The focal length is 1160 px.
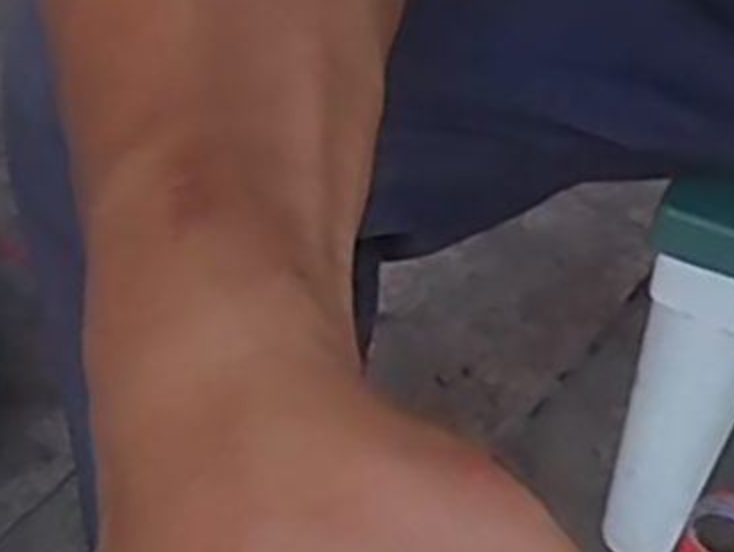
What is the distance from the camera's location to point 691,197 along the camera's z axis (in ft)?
1.59

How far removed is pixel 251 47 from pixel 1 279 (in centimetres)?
66.4

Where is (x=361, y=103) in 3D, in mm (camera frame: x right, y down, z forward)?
(-1, -34, 226)

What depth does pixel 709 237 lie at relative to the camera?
19.28 inches

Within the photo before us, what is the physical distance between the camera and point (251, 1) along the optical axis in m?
0.21

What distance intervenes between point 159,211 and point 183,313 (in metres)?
0.02

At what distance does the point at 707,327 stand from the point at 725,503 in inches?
8.96

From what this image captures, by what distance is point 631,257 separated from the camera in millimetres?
853

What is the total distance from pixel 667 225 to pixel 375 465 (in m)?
0.36

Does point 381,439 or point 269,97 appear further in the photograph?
point 269,97

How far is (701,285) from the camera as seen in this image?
513 millimetres

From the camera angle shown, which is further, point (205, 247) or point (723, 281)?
point (723, 281)

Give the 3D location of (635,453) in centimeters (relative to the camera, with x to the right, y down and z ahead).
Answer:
(14.1, 9.3, 63.3)

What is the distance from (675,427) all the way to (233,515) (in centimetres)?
47.5

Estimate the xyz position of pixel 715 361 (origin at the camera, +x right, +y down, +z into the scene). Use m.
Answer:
(0.157, 0.038, 0.543)

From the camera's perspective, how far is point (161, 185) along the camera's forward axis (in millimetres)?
181

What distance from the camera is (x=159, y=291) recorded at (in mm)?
172

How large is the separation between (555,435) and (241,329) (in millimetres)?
628

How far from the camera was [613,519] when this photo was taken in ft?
2.25

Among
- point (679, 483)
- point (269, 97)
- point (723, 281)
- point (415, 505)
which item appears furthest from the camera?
point (679, 483)

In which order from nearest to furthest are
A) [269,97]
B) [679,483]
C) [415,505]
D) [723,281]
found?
[415,505] → [269,97] → [723,281] → [679,483]

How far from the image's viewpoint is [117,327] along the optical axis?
176 mm
